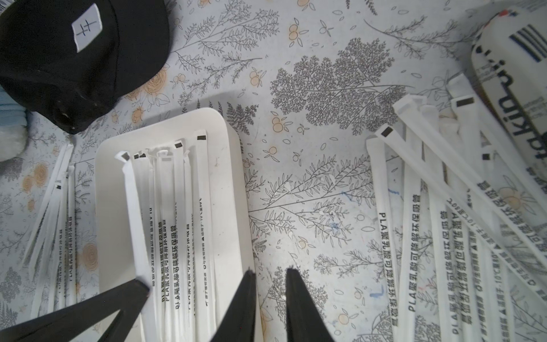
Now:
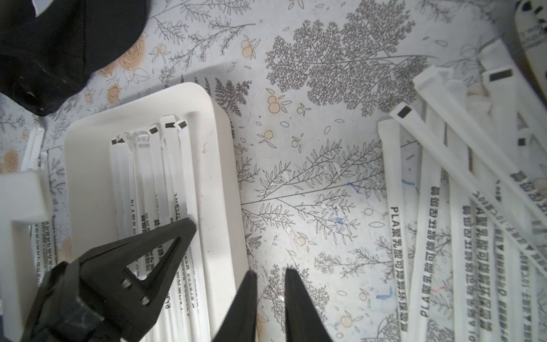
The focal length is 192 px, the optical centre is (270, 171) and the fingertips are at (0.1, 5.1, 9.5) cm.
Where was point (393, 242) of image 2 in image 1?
[382, 244]
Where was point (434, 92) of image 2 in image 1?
[411, 116]
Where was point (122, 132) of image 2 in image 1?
[143, 148]
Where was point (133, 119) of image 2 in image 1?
[155, 138]
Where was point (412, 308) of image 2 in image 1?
[401, 304]
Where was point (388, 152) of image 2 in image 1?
[375, 165]
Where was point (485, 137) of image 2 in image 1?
[454, 153]
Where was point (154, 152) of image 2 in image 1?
[177, 165]
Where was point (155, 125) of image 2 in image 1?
[179, 141]
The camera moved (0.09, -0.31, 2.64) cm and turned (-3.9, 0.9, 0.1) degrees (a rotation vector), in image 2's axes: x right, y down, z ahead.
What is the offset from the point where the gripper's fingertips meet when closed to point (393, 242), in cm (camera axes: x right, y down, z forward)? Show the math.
Same point in image 1: (382, 244)
Lens distortion: small
With the camera's turn undone = (382, 244) rotated by (3.9, -0.9, -0.1) degrees = (376, 229)
Disparity in x = 376 - 393 = -17 px
Pixels from centre = 376 - 270 = 106 px
Depth = (focal length * move right - pixels from centre * move ahead) / disparity = (192 * 0.09 - 106 * 2.64) / (-17) = (17.28 - 279.84) / (-17) = -262.56 / (-17) = 15.4 cm
Right of the camera ≈ 9.8 cm
Down from the camera ≈ 5.4 cm
Offset = (right, down, depth) - fingertips = (9.8, 5.4, 15.4) - (0.1, 5.1, 9.5) = (9.7, 0.3, 5.9) cm
Between the fingers? no
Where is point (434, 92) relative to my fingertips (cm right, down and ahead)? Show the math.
Same point in image 1: (411, 116)
Lens distortion: small
With the camera's turn undone = (411, 116) rotated by (3.9, -0.9, -0.1) degrees = (409, 102)
Disparity in x = 409 - 434 = -25 px
Pixels from centre = 409 - 270 = 139 px
Depth = (focal length * move right - pixels from centre * move ahead) / disparity = (192 * 0.09 - 139 * 2.64) / (-25) = (17.28 - 366.96) / (-25) = -349.68 / (-25) = 14.0 cm
Right of the camera ≈ 12.0 cm
Down from the camera ≈ -5.3 cm
Offset = (right, down, depth) - fingertips = (12.0, -5.3, 14.0) - (0.1, 5.1, 9.5) = (11.9, -10.4, 4.5) cm
Between the fingers? no
